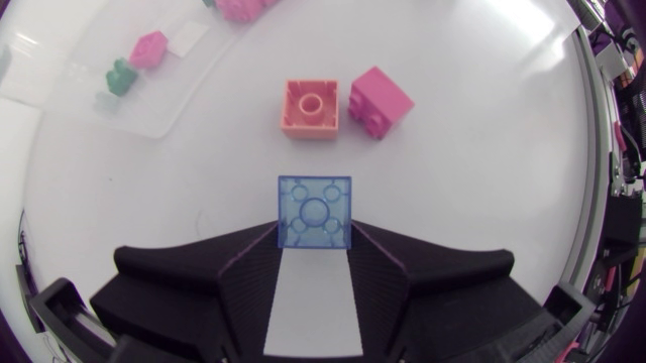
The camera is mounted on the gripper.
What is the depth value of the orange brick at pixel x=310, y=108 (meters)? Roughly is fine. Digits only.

0.13

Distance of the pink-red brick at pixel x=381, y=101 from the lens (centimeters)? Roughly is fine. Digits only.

11

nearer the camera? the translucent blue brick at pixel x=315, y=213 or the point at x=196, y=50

translucent blue brick at pixel x=315, y=213

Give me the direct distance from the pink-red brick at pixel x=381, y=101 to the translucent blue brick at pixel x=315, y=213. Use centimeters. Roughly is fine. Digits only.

7

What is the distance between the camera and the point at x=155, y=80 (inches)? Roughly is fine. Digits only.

7

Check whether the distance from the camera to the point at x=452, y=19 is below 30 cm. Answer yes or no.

Yes.

